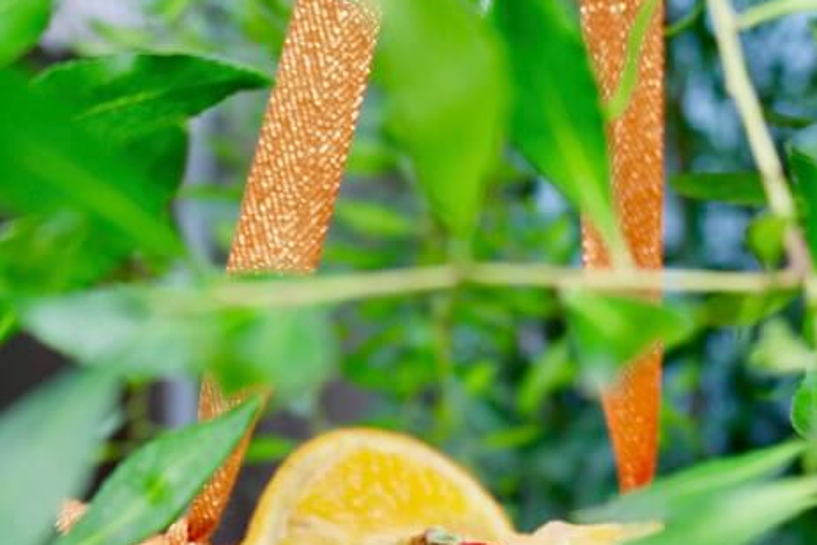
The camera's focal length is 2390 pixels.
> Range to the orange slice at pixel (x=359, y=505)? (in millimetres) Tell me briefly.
I'd say 739 mm.
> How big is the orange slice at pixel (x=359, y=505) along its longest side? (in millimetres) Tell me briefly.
72 mm end to end.
